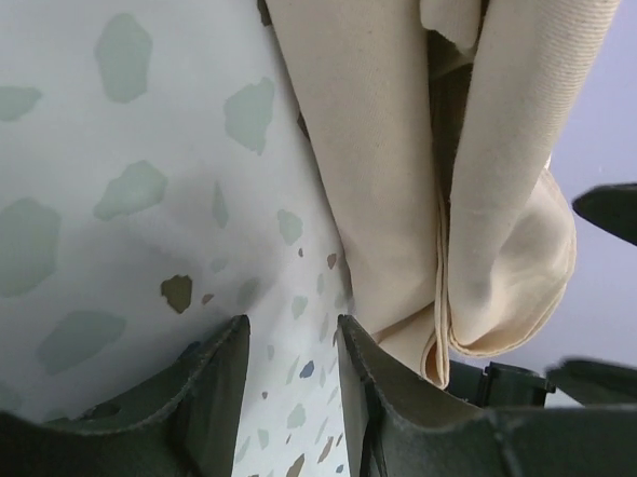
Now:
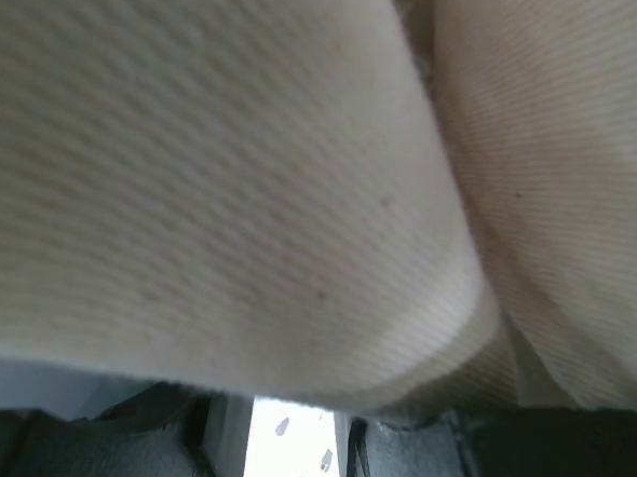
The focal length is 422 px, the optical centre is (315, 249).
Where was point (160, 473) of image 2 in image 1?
on the gripper
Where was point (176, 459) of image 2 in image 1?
on the gripper
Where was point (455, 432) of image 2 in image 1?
on the gripper
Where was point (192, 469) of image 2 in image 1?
on the gripper
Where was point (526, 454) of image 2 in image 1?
on the gripper
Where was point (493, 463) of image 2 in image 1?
on the gripper
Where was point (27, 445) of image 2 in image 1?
on the gripper
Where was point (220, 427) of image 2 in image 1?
on the gripper
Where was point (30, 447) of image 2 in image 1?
on the gripper
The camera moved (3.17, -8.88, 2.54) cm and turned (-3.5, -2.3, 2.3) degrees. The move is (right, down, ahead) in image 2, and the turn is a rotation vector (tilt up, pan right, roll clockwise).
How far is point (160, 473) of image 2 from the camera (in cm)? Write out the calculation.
In image 1: it moves with the camera, so can't triangulate
Estimated depth ≈ 5.0 cm
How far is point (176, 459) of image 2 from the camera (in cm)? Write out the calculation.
In image 1: it moves with the camera, so can't triangulate
Estimated depth ≈ 5.6 cm
